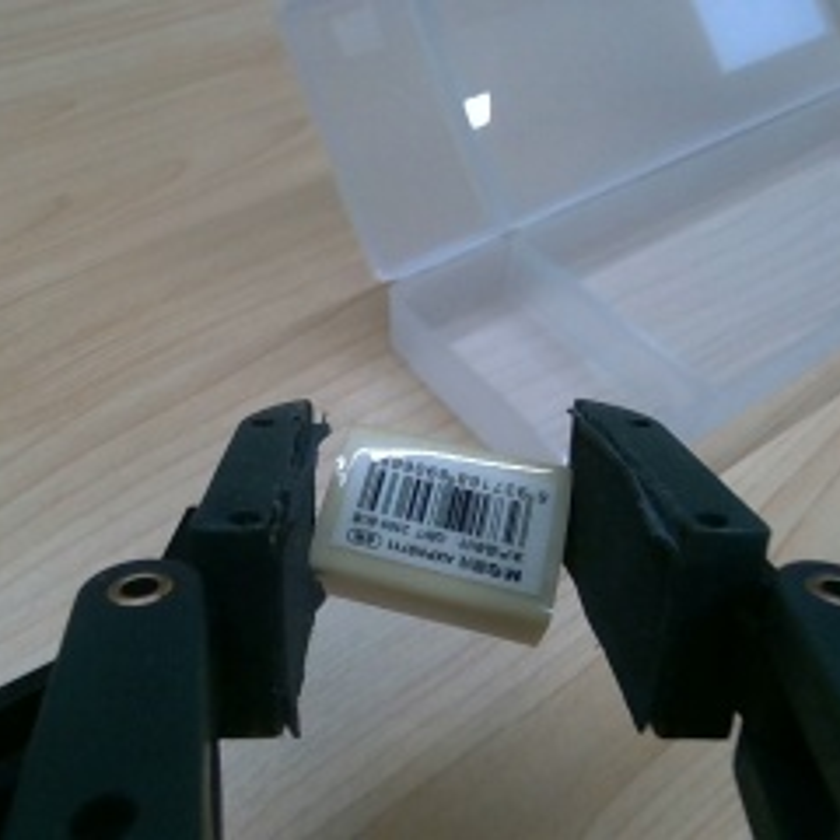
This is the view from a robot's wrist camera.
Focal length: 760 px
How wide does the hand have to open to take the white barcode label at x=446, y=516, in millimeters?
roughly 13 millimeters
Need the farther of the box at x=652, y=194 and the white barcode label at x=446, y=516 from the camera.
the box
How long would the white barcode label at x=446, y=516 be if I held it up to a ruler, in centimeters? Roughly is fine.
roughly 2 centimeters
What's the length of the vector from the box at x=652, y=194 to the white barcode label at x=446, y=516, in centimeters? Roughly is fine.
roughly 19 centimeters
